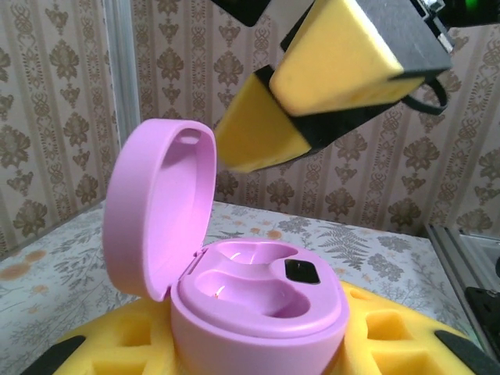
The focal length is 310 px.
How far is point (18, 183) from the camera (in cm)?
53.1
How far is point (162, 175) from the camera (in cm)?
7.9
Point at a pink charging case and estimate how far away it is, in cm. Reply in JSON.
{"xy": [280, 308], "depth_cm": 6.6}
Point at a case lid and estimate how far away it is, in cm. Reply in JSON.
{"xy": [162, 150], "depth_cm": 5.4}
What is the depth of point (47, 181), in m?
0.585
